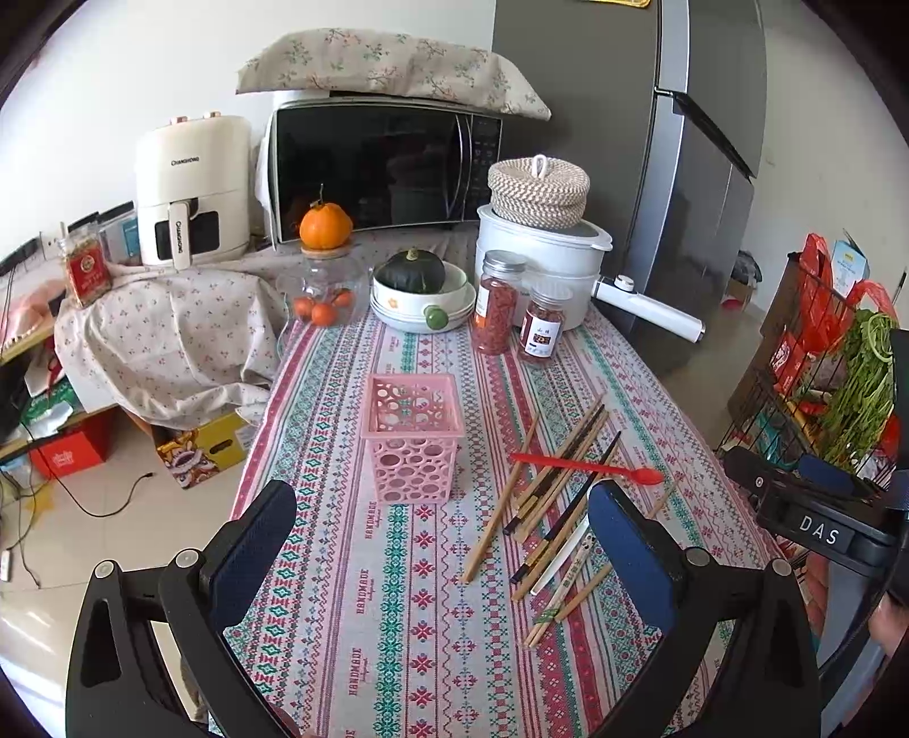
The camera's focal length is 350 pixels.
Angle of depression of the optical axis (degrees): 36
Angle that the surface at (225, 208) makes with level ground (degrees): 90
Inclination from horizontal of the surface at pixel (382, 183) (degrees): 88
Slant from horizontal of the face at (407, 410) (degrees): 86
